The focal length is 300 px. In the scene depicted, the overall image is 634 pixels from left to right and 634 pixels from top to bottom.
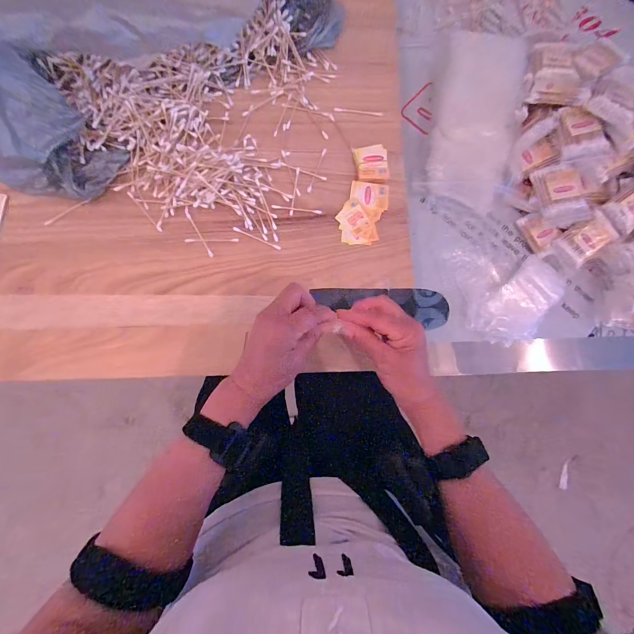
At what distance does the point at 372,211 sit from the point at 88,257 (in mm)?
392

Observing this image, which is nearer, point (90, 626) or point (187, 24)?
point (90, 626)

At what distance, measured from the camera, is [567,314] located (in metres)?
0.473

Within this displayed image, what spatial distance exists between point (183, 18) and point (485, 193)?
51.1 cm

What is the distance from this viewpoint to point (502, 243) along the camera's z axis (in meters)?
0.492

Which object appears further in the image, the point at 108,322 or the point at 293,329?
the point at 108,322

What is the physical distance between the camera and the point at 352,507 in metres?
0.301

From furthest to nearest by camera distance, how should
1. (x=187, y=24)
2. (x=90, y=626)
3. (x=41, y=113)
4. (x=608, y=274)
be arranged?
(x=608, y=274)
(x=187, y=24)
(x=41, y=113)
(x=90, y=626)

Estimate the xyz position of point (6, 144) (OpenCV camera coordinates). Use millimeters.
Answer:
(-355, -198, 338)

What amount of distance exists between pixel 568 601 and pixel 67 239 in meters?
0.630

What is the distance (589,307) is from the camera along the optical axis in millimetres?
465

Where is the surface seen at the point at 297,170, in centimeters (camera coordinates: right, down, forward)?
(-2.9, -21.1, 42.6)

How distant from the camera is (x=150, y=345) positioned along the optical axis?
0.385 m

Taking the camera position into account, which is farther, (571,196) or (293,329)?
(571,196)

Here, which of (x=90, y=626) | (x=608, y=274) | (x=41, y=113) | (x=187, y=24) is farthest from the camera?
(x=608, y=274)

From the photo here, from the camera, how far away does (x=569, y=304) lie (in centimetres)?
47.2

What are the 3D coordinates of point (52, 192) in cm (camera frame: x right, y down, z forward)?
(-34.4, -16.2, 38.5)

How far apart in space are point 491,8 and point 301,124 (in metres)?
0.474

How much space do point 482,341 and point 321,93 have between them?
0.451 metres

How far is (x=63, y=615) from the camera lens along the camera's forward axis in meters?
0.190

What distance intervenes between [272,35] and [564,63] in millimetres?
453

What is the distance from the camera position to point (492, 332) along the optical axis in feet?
1.498

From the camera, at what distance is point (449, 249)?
0.490 metres
